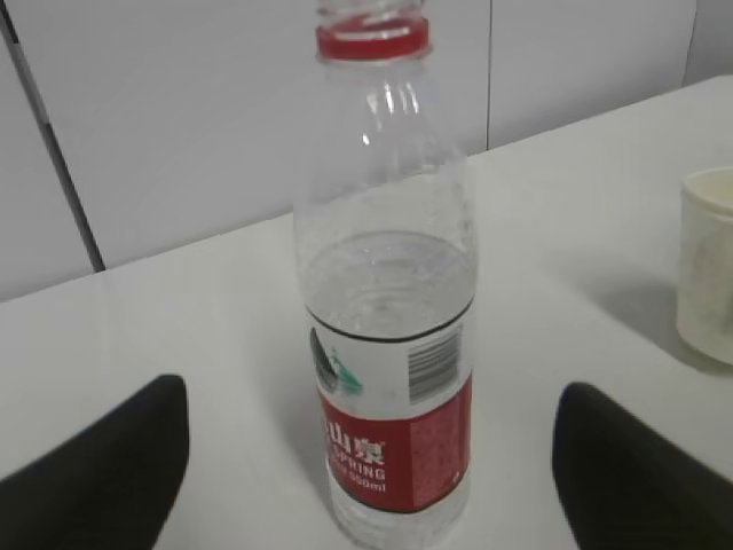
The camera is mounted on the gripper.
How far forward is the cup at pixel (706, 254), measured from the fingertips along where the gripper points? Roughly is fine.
17 centimeters more.

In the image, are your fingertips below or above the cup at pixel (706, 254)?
The fingertips appear below the cup at pixel (706, 254) in the image.

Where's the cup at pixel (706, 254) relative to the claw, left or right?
I'm going with right.

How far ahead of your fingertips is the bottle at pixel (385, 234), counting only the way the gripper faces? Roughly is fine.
Something like 6 centimeters.

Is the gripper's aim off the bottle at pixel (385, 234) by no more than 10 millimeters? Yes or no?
No

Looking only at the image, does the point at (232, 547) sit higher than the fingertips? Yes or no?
No.

